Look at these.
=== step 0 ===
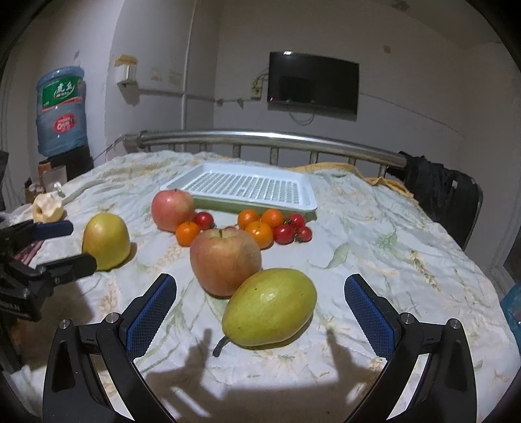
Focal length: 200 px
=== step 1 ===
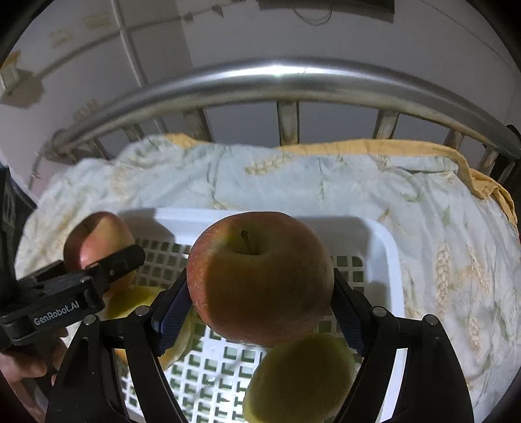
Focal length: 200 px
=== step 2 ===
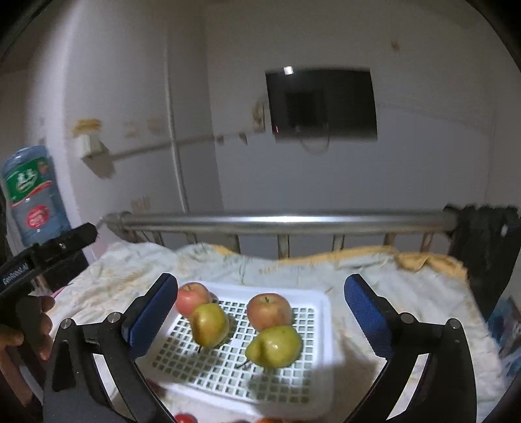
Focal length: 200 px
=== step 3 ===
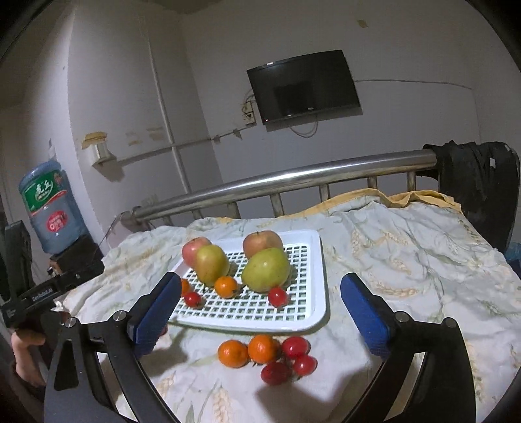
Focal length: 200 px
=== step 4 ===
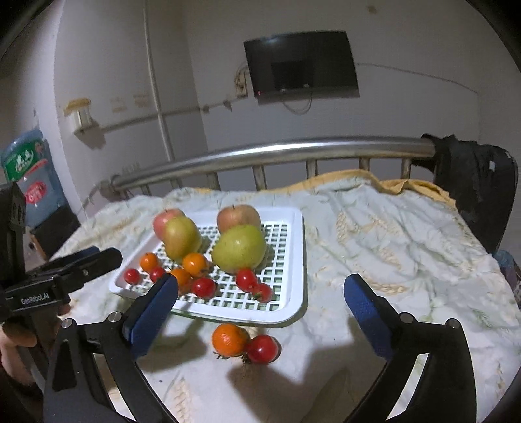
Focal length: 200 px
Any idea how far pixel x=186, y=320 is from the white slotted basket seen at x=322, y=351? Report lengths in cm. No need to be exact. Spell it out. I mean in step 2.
twenty-seven centimetres

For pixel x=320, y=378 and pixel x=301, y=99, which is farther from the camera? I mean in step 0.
pixel x=301, y=99

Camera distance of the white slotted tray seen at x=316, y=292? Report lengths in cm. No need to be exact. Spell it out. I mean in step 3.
twenty-six centimetres

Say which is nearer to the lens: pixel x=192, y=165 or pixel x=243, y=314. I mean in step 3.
pixel x=243, y=314

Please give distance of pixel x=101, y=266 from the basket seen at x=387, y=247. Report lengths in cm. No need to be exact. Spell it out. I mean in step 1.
twenty-three centimetres

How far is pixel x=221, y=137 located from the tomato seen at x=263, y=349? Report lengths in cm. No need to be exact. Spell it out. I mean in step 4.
one hundred sixty-three centimetres

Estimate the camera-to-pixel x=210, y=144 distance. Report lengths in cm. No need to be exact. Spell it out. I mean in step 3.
one hundred sixty centimetres

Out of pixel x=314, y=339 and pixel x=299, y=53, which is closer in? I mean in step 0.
pixel x=314, y=339

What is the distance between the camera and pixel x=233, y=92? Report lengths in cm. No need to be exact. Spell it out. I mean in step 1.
twenty-one centimetres

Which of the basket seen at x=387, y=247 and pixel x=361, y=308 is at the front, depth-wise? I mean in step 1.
pixel x=361, y=308

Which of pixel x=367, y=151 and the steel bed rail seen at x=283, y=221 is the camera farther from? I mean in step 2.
pixel x=367, y=151

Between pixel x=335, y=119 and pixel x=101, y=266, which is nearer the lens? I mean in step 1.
pixel x=101, y=266

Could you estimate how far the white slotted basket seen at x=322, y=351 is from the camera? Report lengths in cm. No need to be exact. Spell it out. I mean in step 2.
twenty-five centimetres

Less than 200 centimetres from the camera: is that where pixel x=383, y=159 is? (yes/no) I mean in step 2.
yes

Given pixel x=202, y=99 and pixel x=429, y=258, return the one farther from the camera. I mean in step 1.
pixel x=202, y=99

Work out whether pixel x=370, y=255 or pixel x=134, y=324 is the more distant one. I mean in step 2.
pixel x=370, y=255

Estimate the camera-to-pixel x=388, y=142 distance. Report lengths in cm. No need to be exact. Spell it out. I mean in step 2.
one hundred nineteen centimetres

